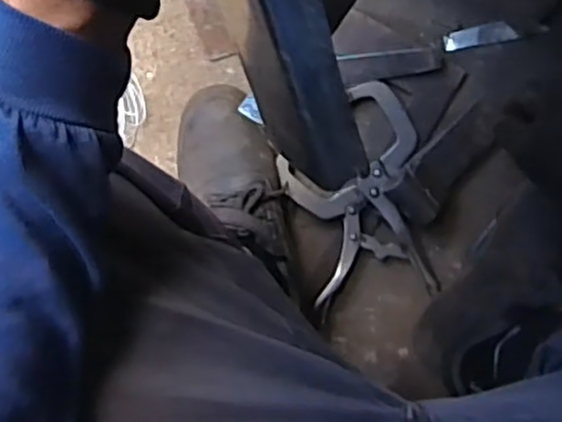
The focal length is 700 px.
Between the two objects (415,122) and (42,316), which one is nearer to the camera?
(42,316)

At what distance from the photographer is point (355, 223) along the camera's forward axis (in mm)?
808

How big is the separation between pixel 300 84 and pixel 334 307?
0.52 m

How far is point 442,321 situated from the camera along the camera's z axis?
0.76 metres

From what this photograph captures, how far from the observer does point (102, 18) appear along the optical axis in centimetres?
26.8

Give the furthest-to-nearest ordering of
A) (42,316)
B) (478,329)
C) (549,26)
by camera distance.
(549,26)
(478,329)
(42,316)

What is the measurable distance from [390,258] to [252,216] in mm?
201

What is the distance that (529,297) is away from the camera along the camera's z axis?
689mm

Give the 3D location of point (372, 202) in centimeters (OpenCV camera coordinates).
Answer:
(10.4, -1.0, 79.9)

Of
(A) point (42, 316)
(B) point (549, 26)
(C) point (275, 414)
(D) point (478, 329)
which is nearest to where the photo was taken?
(A) point (42, 316)

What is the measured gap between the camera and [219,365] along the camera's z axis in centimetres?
42.9

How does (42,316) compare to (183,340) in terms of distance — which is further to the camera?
(183,340)

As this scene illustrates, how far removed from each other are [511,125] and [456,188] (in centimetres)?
22.8

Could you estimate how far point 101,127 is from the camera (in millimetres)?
293

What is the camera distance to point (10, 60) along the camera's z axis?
10.24 inches

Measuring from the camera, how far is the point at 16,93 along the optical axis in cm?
26.4

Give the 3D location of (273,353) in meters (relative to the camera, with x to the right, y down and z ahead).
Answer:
(-0.005, 0.089, 0.440)

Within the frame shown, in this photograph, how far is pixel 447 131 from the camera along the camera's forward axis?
2.581ft

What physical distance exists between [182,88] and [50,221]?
0.56 m

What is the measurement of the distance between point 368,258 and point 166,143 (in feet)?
0.90

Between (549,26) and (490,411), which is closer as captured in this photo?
(490,411)

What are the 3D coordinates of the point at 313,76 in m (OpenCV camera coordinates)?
(0.017, -0.070, 0.368)

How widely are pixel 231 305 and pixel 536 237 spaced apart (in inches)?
15.91
